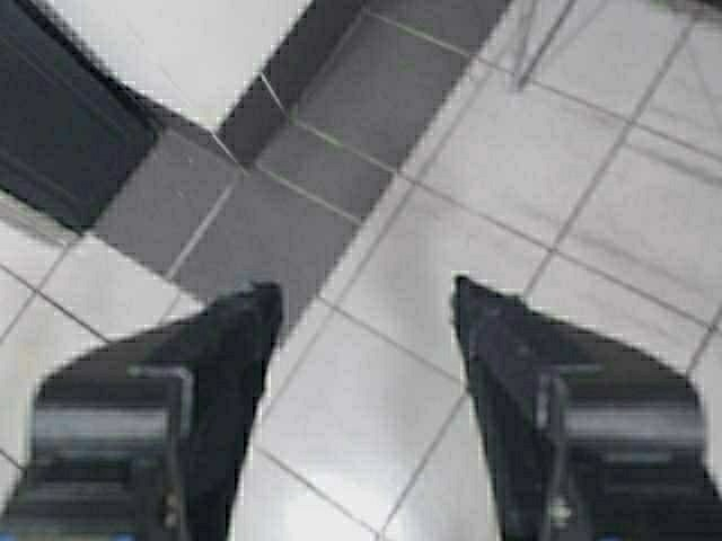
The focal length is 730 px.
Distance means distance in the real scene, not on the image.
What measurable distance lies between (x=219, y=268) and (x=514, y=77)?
67.3cm

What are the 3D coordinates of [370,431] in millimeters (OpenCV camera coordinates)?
(-33, 305, 1230)

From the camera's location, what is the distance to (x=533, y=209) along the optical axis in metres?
1.304

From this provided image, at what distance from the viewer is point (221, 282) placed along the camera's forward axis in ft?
4.499

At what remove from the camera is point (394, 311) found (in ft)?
4.232

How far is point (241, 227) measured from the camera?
4.592 feet

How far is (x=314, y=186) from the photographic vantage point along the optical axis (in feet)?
4.589

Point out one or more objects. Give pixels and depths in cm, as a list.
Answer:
- chrome chair leg [522, 79]: 139.6 cm

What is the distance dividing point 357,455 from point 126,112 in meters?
0.774

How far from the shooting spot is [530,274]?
1266mm

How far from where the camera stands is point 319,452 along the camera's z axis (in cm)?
123.6

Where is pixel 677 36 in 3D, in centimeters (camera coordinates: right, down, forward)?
(54.2, -40.8, 136.3)

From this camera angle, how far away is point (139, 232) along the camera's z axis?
1.439 metres

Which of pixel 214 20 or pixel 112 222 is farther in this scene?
pixel 112 222

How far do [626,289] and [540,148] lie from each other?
306 mm

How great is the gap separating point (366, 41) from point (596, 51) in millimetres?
458
